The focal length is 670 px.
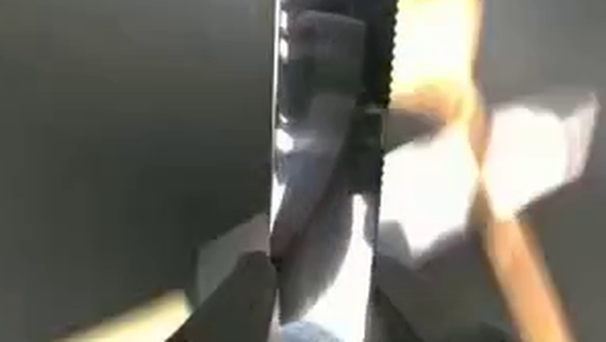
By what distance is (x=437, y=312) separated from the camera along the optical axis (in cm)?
8.4

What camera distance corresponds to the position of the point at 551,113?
16.4 centimetres

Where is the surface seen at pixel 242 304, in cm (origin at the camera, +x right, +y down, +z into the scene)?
(-0.8, 1.7, 8.3)

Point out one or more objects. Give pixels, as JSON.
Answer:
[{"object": "flat blade", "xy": [324, 105]}]

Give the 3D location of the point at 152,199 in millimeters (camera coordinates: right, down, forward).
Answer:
(-38, 7, 165)

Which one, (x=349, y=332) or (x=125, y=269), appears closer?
(x=349, y=332)

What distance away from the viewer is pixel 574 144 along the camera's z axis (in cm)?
16.5

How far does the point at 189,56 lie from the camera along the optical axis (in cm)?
16.1

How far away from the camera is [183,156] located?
0.537 feet

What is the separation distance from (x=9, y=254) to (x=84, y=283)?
21 mm

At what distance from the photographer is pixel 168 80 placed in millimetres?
161

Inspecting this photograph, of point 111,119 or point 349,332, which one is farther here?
point 111,119

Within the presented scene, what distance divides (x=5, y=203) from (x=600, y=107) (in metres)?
0.149

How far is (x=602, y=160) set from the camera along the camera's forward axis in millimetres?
166

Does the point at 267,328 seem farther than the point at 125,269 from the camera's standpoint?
No

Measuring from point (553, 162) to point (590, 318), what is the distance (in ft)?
0.134

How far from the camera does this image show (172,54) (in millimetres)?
160

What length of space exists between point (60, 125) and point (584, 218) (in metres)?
0.132
